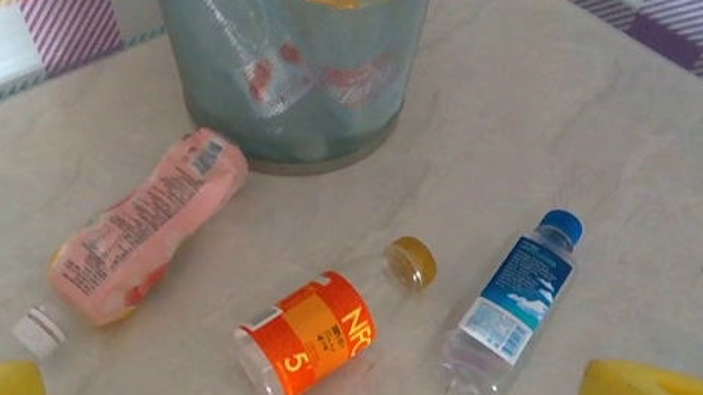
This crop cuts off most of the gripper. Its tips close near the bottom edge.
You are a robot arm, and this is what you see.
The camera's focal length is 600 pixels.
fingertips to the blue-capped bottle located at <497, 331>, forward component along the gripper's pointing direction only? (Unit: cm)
Approx. 23.1 cm
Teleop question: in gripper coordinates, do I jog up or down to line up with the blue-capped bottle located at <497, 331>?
Down
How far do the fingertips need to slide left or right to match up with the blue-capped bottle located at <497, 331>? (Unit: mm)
Right by 122 mm
